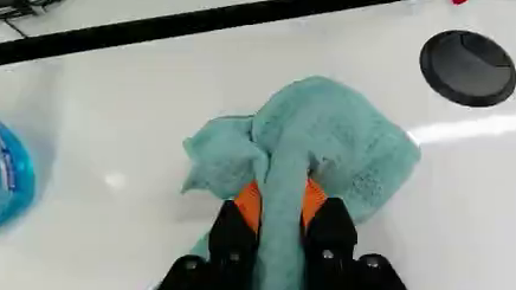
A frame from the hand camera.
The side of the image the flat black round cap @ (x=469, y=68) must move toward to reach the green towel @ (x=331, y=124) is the left.
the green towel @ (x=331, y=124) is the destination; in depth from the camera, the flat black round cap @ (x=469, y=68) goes closer
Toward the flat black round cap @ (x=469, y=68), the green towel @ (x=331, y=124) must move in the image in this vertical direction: up.
